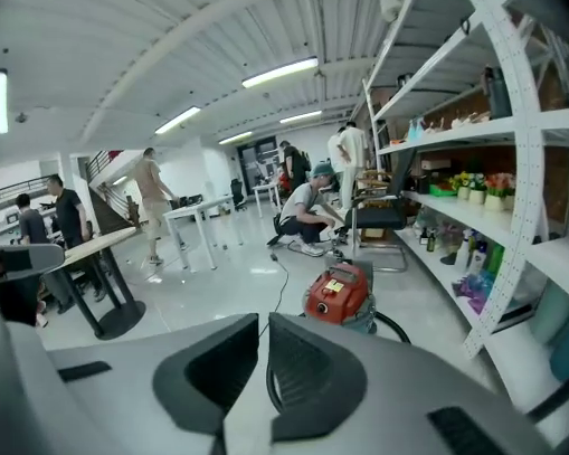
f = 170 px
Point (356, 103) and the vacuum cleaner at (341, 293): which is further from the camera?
point (356, 103)
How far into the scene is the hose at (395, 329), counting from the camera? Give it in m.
0.84 metres
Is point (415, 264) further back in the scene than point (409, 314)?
yep
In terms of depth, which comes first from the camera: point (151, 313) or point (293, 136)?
point (151, 313)
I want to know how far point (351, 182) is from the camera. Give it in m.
3.15 metres
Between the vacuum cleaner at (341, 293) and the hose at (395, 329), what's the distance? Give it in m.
0.59 metres
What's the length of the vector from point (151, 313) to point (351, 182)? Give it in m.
3.60 metres
